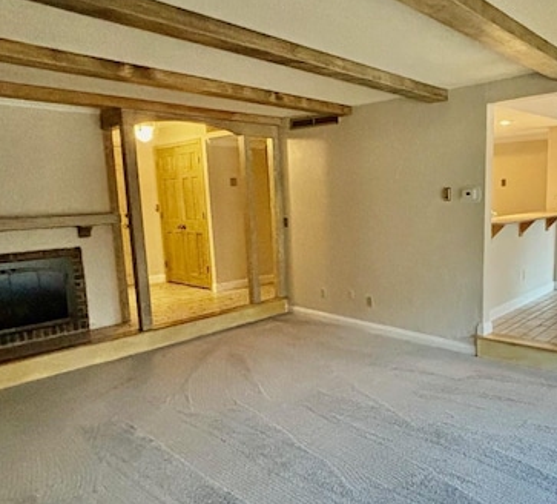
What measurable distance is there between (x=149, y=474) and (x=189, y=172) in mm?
5449

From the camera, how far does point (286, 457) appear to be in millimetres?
2747

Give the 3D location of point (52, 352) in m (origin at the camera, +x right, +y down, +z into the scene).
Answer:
(-2.09, 0.94, 4.22)

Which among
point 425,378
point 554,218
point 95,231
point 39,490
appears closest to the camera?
point 39,490

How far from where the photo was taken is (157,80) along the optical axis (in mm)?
3595

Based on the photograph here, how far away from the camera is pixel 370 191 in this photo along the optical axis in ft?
17.4

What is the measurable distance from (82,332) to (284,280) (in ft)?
8.88

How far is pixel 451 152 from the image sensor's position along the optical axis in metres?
4.59

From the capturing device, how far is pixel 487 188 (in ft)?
14.4

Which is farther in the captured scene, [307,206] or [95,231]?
[307,206]

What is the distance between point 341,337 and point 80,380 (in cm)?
273

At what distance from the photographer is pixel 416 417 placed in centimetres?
320

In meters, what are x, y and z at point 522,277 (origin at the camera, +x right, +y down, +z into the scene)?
(2.90, 0.31, 5.58)

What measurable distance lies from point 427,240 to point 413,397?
6.12 feet

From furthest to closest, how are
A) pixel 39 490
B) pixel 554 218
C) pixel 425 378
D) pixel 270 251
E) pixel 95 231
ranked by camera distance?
1. pixel 270 251
2. pixel 554 218
3. pixel 95 231
4. pixel 425 378
5. pixel 39 490

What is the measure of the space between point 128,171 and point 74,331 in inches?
68.9

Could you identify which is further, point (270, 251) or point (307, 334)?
point (270, 251)

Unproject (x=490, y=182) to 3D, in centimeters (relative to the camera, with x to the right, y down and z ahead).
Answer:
(199, -65, 444)

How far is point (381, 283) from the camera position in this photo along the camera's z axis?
5315mm

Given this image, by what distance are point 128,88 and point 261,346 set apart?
280 centimetres

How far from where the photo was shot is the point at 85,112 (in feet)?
15.6

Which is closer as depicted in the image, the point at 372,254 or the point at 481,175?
the point at 481,175

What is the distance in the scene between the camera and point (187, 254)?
7694mm
